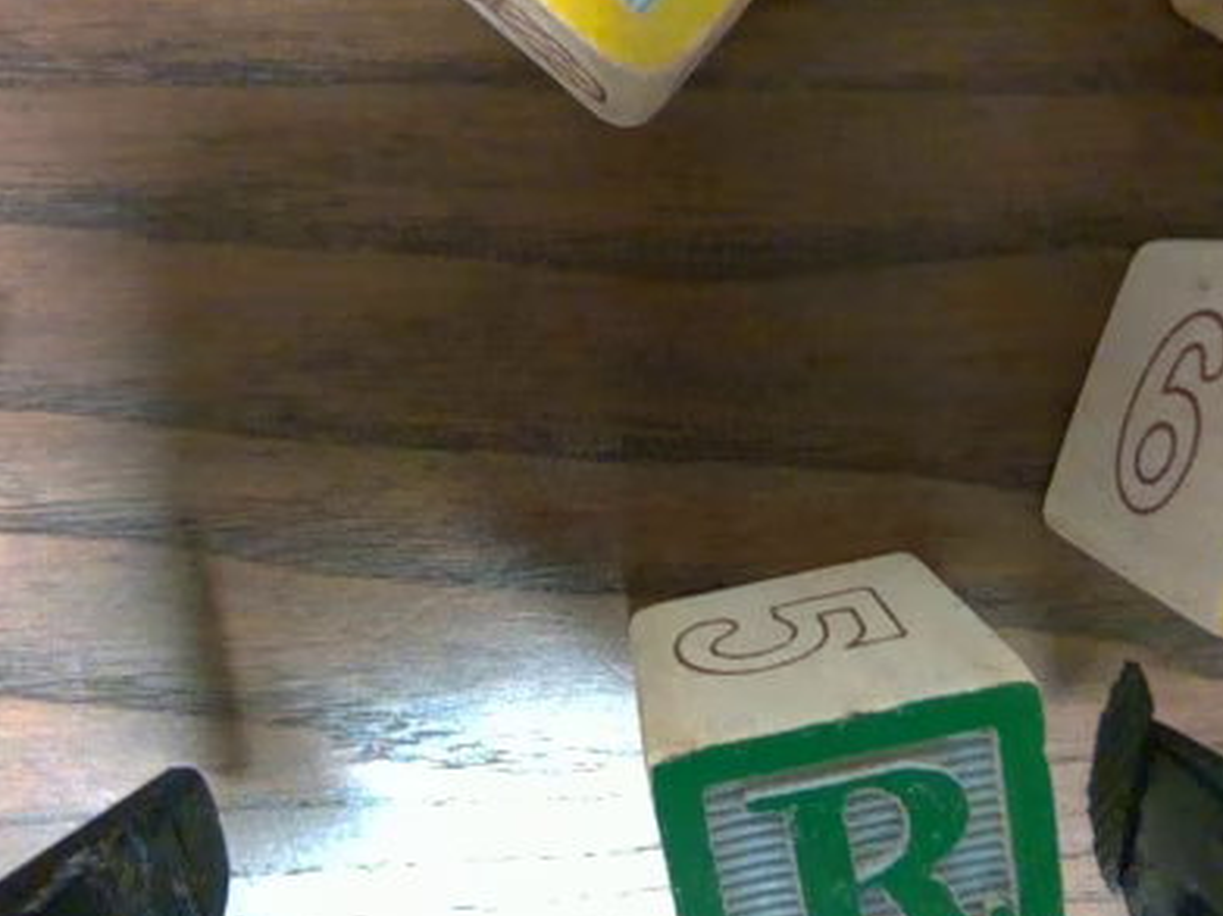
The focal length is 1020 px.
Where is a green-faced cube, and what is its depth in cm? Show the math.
Pixel: (839, 698)
Endpoints: (664, 834), (1044, 755)
Span in the image = sqrt((1044 - 664)^2 + (834 - 755)^2) = 388 px
True span ≈ 2.9 cm
Distance = focal length * true span / span in the image = 1020 * 2.9 / 388 = 7.6 cm
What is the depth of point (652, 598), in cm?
10.3
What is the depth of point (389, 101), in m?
0.091
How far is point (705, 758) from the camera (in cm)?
7.4
